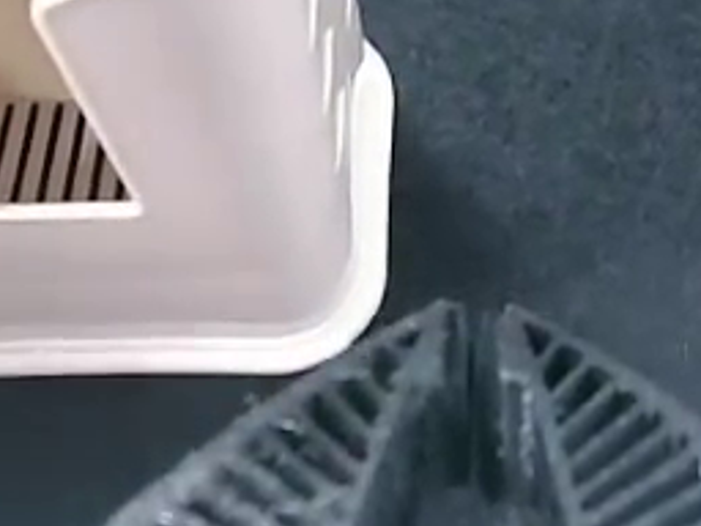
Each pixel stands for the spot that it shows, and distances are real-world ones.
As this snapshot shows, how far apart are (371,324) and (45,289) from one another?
5.1cm

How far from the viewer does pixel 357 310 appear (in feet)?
0.663

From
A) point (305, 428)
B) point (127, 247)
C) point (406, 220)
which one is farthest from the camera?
point (406, 220)

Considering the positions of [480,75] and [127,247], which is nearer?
[127,247]

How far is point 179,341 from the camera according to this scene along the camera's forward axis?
0.200 metres

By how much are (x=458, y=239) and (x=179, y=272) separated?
2.08 inches

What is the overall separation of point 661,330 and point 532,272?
23 millimetres

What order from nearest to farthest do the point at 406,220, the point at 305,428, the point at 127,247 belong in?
the point at 305,428 < the point at 127,247 < the point at 406,220

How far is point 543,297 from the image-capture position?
0.671 ft

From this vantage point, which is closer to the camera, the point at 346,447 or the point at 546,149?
the point at 346,447

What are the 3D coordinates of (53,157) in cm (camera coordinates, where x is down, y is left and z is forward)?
(-1.5, 4.0, 17.7)

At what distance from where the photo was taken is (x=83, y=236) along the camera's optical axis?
0.551 feet

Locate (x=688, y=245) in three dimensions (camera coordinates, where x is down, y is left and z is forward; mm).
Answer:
(-3, -57, 205)

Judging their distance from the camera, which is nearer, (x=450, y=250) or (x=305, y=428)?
(x=305, y=428)

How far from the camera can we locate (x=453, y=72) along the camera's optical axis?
0.223 metres

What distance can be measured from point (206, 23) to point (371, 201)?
0.265 ft

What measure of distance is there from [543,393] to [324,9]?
6.3 cm

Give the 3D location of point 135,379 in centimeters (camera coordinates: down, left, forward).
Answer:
(1.8, 3.3, 20.7)

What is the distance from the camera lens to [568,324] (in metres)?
0.202

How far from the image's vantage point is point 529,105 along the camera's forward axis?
219 mm

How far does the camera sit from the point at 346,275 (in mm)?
200

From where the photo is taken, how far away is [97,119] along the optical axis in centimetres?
14.2

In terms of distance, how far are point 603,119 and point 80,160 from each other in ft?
0.299
